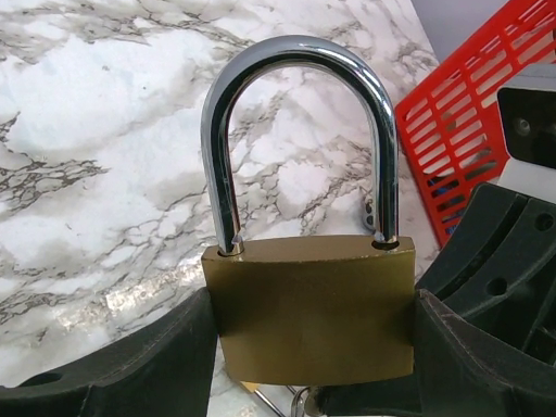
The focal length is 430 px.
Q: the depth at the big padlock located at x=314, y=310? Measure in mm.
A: Roughly 134 millimetres.
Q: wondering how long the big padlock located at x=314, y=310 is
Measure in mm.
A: 108 millimetres, roughly.
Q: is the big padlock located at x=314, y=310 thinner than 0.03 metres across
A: nope
